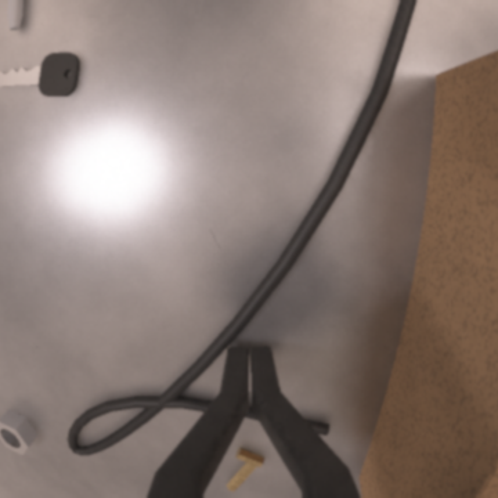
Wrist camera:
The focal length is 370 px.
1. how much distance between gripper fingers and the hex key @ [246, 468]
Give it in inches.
2.9 in
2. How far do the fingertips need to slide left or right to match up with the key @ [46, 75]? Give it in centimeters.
8.5 cm left
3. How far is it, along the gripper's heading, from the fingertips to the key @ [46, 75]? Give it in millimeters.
24 mm
